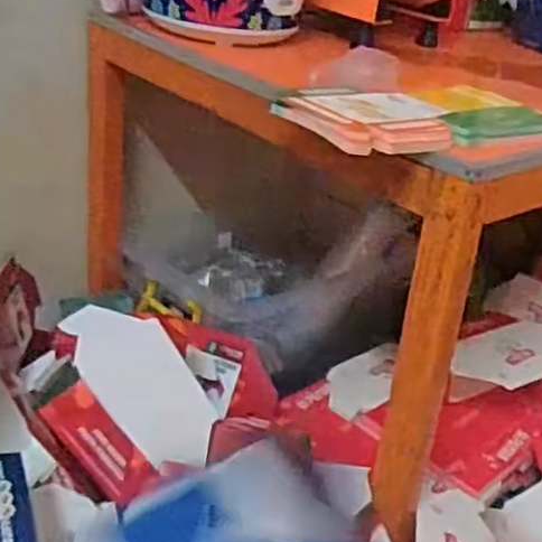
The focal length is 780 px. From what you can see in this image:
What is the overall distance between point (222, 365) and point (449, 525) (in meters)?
0.42

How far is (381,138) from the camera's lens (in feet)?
2.64

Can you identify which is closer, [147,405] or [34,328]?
[147,405]

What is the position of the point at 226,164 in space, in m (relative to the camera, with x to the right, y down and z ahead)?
(-0.083, -0.205, 1.498)

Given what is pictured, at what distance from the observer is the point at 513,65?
1.53 metres

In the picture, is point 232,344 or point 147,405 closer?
point 147,405

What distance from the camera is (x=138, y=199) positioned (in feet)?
4.77

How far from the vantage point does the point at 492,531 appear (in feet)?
3.50

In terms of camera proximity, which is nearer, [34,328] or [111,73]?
[34,328]

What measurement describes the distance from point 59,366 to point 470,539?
0.58 meters

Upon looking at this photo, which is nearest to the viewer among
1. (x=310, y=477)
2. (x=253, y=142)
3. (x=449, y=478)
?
(x=310, y=477)

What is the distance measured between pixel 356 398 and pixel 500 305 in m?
0.41

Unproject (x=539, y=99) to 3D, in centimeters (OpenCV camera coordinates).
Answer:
(54.0, -34.6, 153.6)

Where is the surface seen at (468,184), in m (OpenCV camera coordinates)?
(0.209, -0.092, 0.815)

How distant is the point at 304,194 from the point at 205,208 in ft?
0.65

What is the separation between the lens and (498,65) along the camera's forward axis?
5.021 feet

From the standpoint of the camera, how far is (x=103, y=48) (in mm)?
1329

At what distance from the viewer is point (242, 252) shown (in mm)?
1530

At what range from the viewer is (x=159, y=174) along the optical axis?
1.46m

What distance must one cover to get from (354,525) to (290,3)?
76.1 centimetres

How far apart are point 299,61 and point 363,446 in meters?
0.64

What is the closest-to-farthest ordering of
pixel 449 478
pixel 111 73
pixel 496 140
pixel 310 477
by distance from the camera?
pixel 496 140 → pixel 310 477 → pixel 449 478 → pixel 111 73

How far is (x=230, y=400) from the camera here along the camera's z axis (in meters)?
1.22
